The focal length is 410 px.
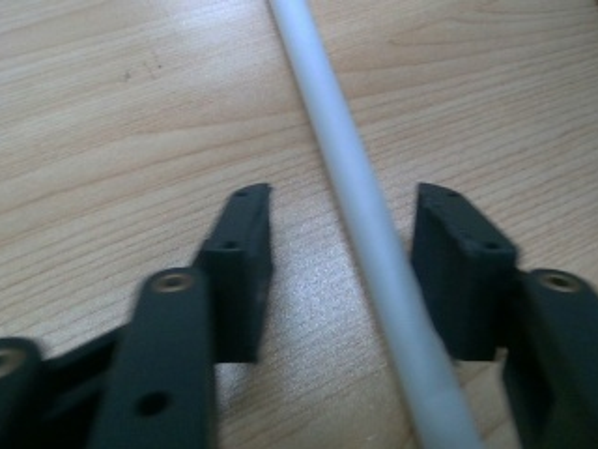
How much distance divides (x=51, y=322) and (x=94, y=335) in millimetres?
12

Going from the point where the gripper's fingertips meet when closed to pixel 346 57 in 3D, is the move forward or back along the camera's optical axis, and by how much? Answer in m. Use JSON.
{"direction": "forward", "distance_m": 0.030}

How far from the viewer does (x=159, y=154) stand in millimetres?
126

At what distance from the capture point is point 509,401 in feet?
0.233

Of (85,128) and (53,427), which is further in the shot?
(85,128)

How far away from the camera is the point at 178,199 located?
11.9 cm

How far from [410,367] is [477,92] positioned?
0.094 meters

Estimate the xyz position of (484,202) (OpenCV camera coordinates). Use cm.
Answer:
(5.5, -0.6, 11.6)

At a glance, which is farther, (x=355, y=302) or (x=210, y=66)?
(x=210, y=66)

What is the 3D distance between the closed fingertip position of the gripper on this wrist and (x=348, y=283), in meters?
0.014

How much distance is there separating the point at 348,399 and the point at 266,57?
112mm

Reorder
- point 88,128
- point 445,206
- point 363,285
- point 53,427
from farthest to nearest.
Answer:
point 88,128 → point 363,285 → point 445,206 → point 53,427

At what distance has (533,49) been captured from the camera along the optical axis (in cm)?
14.1

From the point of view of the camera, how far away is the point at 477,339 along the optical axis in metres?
0.075

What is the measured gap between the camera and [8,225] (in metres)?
0.117

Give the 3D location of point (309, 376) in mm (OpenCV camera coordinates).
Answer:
(3, 37, 98)

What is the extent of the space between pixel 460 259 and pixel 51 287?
0.102 meters

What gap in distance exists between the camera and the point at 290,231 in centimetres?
11.4

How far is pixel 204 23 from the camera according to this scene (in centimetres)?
14.9

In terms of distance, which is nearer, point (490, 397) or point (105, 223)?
point (490, 397)

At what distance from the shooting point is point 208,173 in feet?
0.402

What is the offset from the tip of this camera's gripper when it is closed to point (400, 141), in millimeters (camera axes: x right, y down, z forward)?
(17, -28, 15)

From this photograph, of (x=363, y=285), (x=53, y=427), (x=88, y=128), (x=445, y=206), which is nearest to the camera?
(x=53, y=427)

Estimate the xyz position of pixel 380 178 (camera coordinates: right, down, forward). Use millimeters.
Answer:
(24, -14, 120)

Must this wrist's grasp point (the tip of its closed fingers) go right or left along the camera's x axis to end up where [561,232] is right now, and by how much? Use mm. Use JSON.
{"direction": "right", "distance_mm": 60}

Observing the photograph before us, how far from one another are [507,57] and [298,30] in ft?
0.245

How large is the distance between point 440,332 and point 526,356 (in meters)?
0.019
